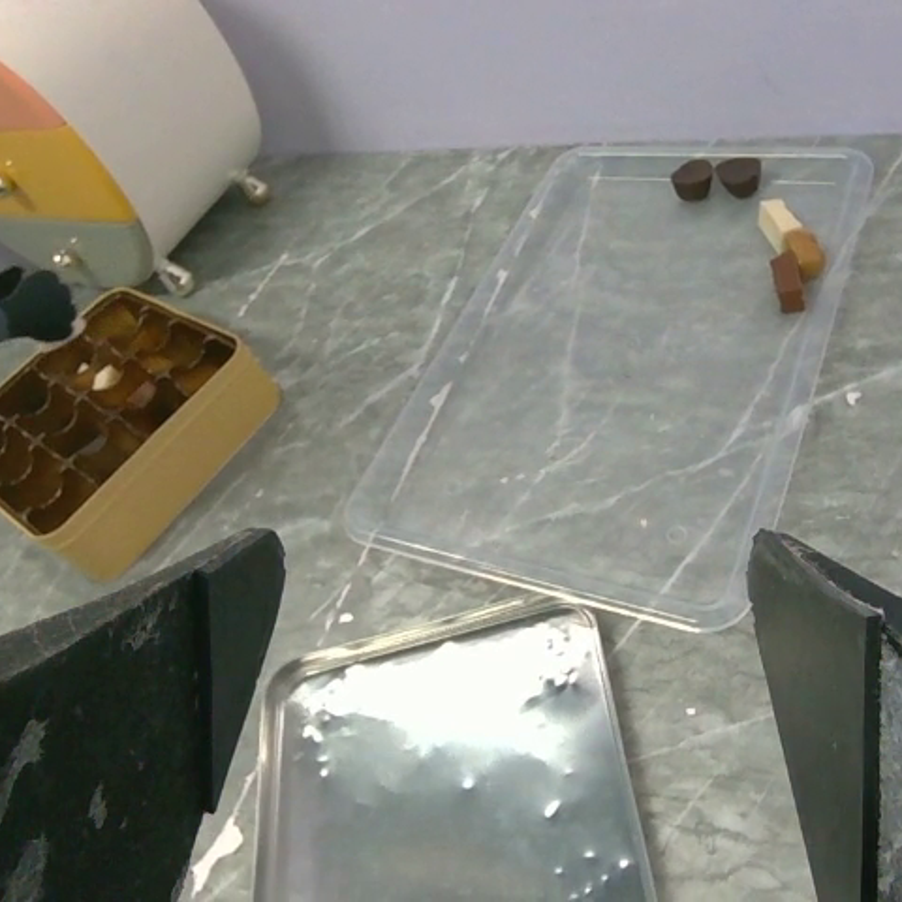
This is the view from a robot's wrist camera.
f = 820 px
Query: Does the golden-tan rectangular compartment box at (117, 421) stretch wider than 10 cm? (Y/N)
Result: Y
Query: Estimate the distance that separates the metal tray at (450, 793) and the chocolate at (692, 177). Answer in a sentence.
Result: As the crow flies, the metal tray at (450, 793) to the chocolate at (692, 177) is 44.8 cm.
